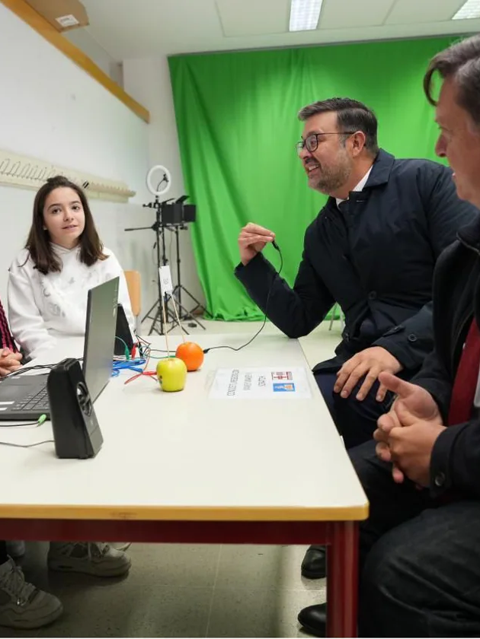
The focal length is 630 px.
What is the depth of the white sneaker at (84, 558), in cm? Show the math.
Edge pixels: (47, 552), (131, 564)
True size across the line of sight ~ 26.0 cm
Size in pixels = sqrt((131 - 47)**2 + (564 - 552)**2) = 85 px
Depth = focal length * true size / size in pixels = 630 * 26.0 / 85 = 192.7 cm
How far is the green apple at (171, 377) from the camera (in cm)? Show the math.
Edge pixels: (171, 357), (171, 392)
True size across the line of sight ~ 8.2 cm
Size in pixels = 392 - 357 = 35 px
Depth = focal length * true size / size in pixels = 630 * 8.2 / 35 = 147.6 cm
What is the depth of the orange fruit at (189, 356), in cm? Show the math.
Edge pixels: (189, 341), (189, 372)
True size across the line of sight ~ 8.1 cm
Size in pixels = 372 - 341 = 31 px
Depth = focal length * true size / size in pixels = 630 * 8.1 / 31 = 164.6 cm
